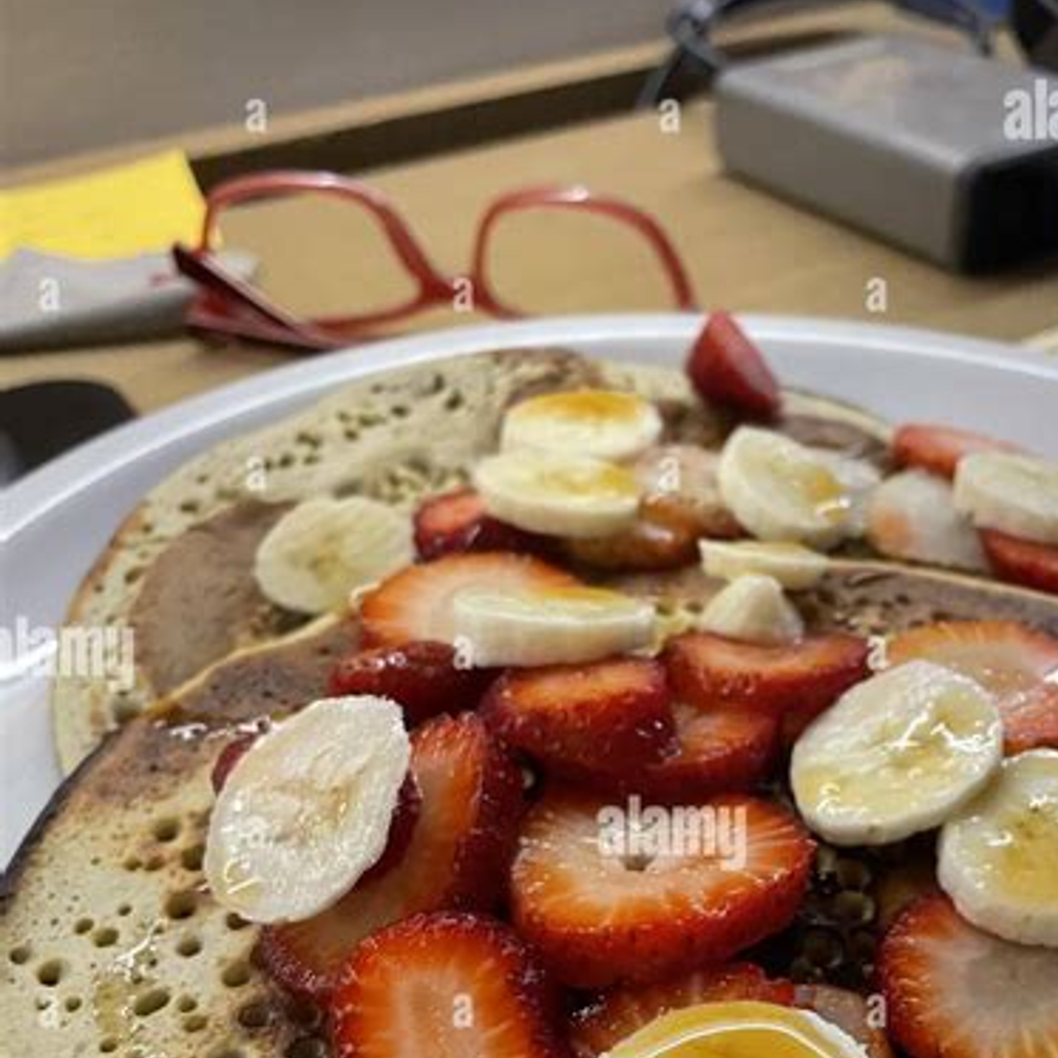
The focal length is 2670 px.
Q: Quick one: depth of the surface at (43, 863)? I need it in inches. Round it.
A: Roughly 15 inches from the viewpoint.
Q: Give the 3D distance separating the surface at (801, 699) and the large pancake @ (310, 460). I need it in inches. Round it.
A: Approximately 5 inches.
Q: Where along the depth axis is the large pancake @ (310, 460), counting from the camera? I need it in inches. Round it.
A: 18 inches.
Q: From where this photo was taken, how far away is the surface at (1014, 302)? I need it in inches. Round it.
A: It's about 21 inches away.
